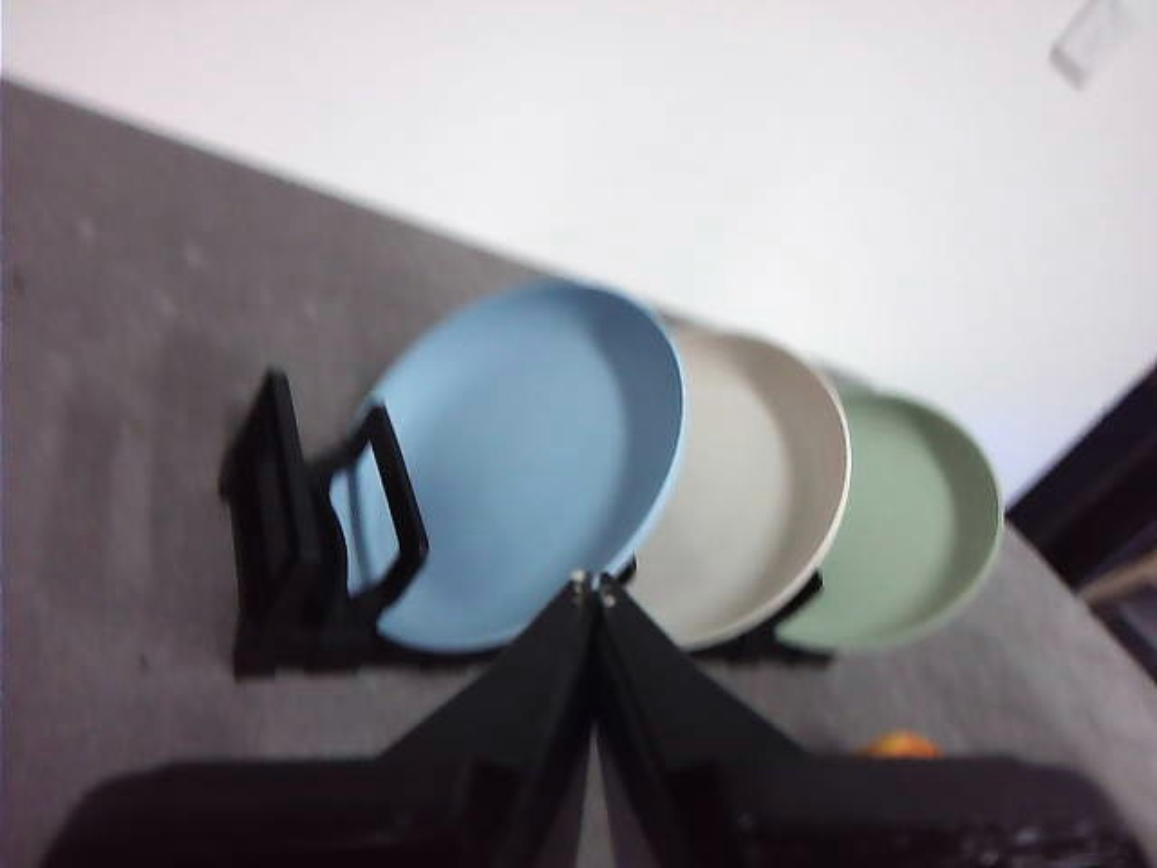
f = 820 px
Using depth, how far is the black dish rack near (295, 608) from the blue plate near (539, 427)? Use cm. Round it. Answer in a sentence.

Between the black dish rack near (295, 608) and the blue plate near (539, 427), the distance is 15 cm.

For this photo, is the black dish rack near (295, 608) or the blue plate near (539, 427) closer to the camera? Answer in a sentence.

Of the blue plate near (539, 427) and the black dish rack near (295, 608), the one nearer the lens is the black dish rack.

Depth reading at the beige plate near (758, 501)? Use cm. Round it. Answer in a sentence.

The beige plate near (758, 501) has a depth from the camera of 46 cm.

